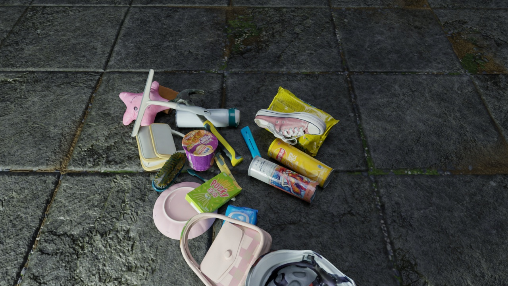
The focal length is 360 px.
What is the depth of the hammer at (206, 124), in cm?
122.9
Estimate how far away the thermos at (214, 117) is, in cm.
129.3
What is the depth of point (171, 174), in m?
1.109
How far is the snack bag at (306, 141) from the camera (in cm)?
124.2
